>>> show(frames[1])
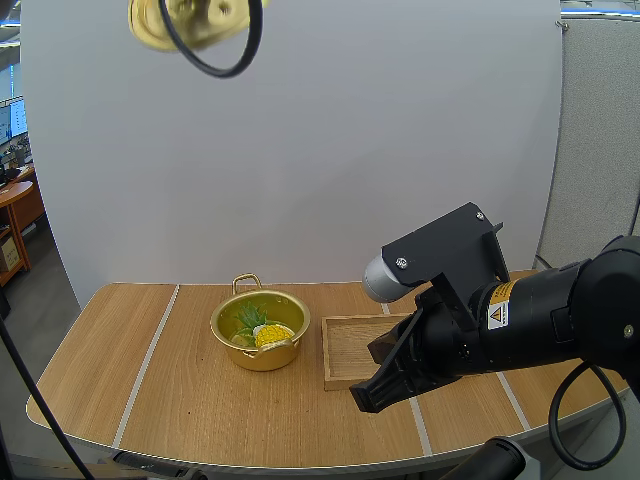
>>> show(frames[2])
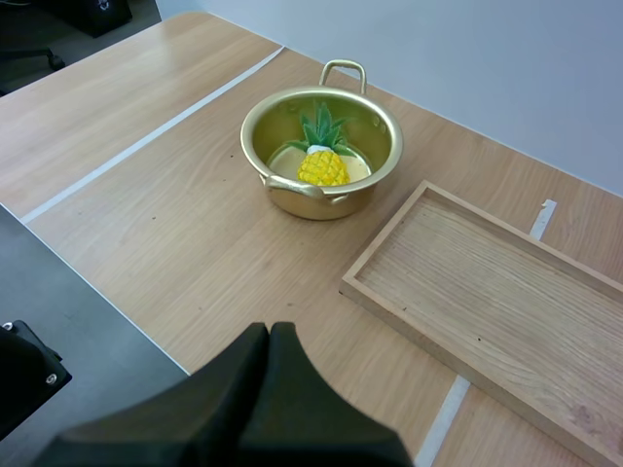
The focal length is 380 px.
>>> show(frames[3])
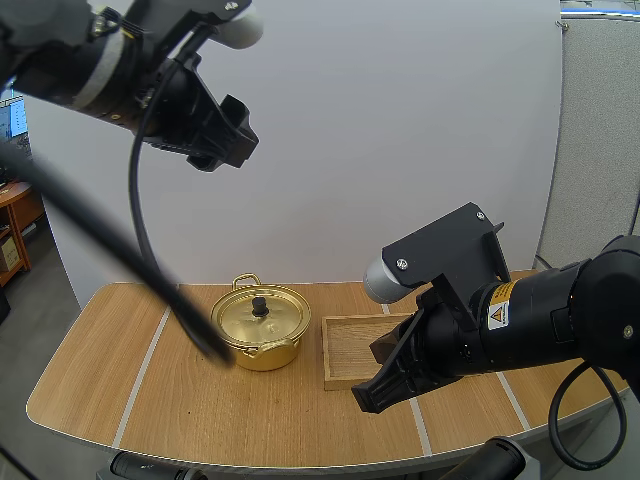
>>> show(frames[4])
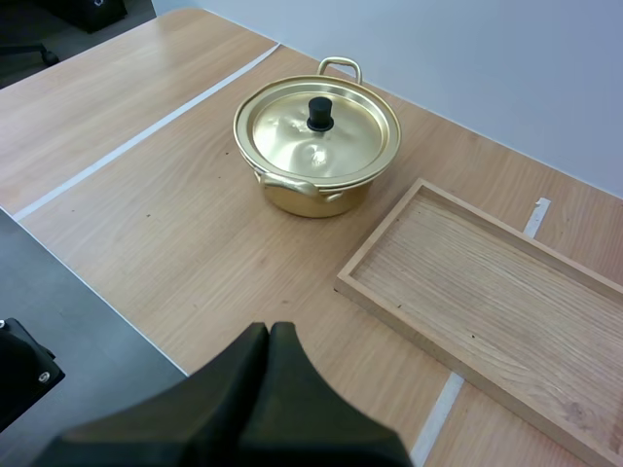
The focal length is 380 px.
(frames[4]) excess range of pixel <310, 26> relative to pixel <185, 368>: 24 cm
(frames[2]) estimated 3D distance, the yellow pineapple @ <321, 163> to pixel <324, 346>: 18 cm
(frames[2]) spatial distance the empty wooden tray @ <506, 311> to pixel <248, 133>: 30 cm
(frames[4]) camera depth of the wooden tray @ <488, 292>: 36 cm
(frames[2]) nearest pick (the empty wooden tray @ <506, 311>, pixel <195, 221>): the empty wooden tray @ <506, 311>
